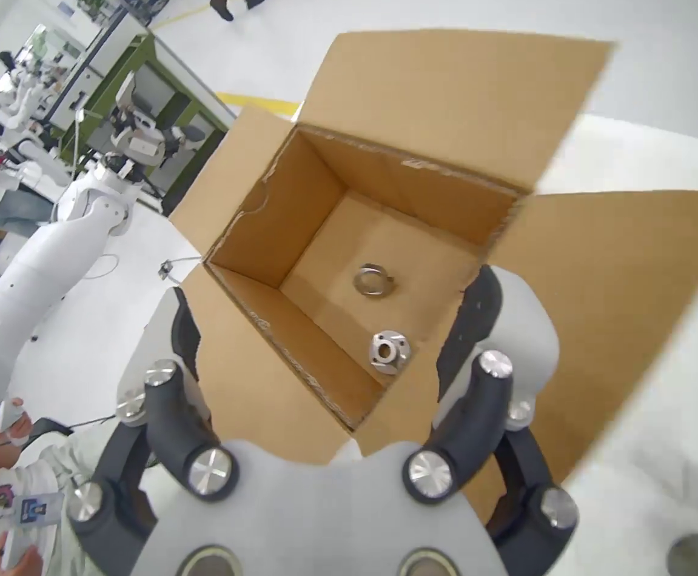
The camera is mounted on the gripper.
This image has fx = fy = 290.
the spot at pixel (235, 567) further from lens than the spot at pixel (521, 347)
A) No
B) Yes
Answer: A)
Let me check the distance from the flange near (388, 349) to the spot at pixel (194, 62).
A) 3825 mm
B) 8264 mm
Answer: A)
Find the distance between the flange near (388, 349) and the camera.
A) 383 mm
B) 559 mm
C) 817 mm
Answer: A)
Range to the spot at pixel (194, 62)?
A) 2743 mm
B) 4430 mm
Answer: A)
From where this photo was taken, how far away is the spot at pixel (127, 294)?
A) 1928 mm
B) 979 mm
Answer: A)
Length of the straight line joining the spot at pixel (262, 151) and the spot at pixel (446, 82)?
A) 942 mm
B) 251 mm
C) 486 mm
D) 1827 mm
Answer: B)
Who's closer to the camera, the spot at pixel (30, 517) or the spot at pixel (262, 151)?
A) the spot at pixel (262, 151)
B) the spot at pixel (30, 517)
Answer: A)
